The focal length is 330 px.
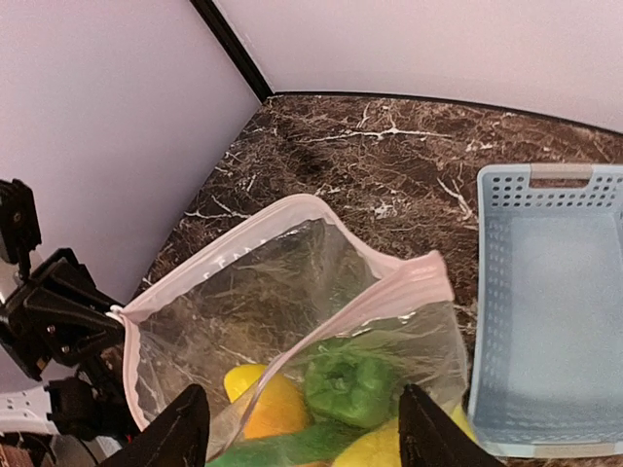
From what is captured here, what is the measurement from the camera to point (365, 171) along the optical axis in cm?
51.4

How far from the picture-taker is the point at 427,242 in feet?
1.351

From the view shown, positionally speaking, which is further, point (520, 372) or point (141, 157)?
point (141, 157)

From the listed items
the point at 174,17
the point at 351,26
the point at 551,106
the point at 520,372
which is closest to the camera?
the point at 520,372

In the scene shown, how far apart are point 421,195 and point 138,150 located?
521mm

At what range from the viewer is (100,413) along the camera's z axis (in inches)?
15.49

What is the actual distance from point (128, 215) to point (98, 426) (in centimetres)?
39.8

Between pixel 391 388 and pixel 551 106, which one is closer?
pixel 391 388

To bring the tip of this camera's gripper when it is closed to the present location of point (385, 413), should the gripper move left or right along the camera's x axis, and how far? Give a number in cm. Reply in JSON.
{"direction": "right", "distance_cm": 5.8}

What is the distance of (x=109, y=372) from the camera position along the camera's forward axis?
528 millimetres

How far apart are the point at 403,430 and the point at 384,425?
0.137m

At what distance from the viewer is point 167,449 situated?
0.206ft

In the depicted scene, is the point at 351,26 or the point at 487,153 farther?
the point at 351,26

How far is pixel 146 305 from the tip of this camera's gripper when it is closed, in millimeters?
132

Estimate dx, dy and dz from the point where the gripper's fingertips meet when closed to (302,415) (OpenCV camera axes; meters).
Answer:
(0.000, 0.083, 0.130)

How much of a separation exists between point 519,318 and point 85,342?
417mm

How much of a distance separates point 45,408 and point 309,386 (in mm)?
403

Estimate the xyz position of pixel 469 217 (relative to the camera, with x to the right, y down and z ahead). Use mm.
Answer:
(220, -22, 402)

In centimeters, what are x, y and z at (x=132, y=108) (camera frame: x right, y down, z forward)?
(-32.7, -24.2, 55.6)

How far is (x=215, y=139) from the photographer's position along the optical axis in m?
0.731

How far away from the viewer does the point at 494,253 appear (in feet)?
1.182

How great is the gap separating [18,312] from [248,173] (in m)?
0.505

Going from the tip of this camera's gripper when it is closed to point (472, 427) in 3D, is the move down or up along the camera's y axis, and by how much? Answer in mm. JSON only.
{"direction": "down", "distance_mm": 110}

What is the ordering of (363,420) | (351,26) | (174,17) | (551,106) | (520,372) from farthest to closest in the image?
(174,17), (351,26), (551,106), (520,372), (363,420)

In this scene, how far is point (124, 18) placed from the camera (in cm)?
48.2

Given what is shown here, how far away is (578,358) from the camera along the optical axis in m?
0.257

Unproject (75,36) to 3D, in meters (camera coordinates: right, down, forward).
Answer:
(-0.400, -0.348, 0.421)
